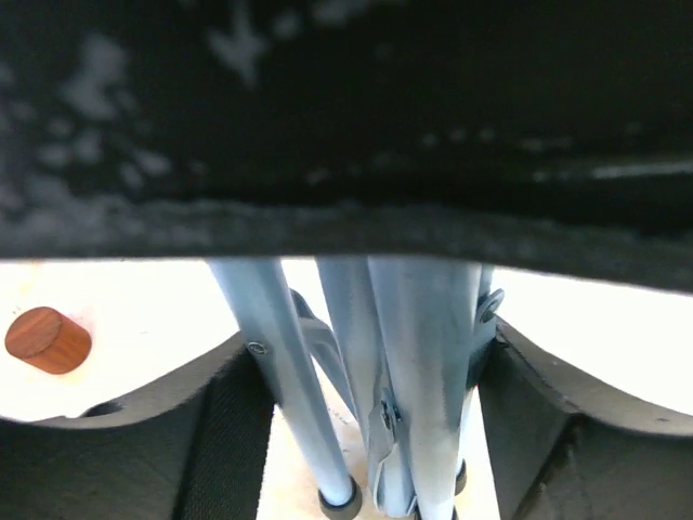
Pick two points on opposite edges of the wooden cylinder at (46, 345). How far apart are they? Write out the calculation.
Real span ≈ 2.9 cm
Opposite edges: (36, 366), (62, 314)
Span in the image = sqrt((62 - 36)^2 + (366 - 314)^2) = 58 px
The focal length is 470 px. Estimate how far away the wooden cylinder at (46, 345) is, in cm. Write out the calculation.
Distance = focal length * real span / span in the image = 470 * 2.9 / 58 = 23.5 cm
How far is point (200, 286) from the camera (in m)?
0.288
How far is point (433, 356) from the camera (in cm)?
8.1
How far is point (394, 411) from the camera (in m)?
0.098
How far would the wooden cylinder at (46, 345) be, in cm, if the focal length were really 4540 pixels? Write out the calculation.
Distance = focal length * real span / span in the image = 4540 * 2.9 / 58 = 227.0 cm
